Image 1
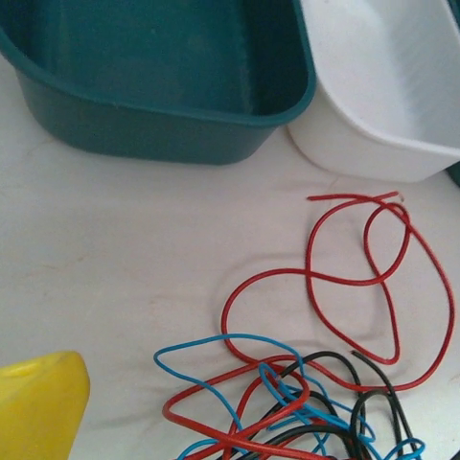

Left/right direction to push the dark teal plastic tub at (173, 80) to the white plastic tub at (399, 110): right.
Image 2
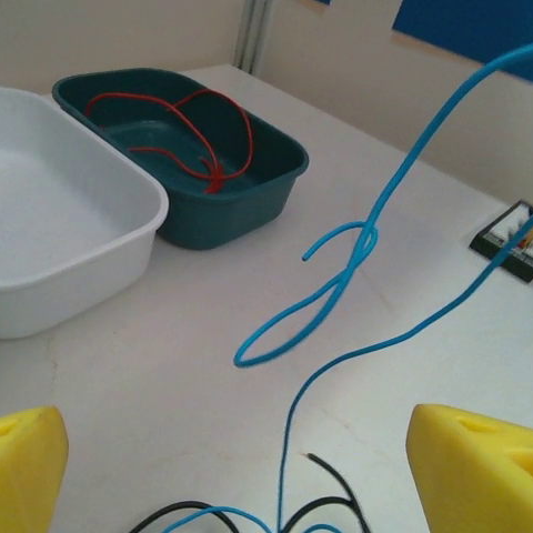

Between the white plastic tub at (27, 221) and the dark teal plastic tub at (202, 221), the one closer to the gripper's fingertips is the dark teal plastic tub.
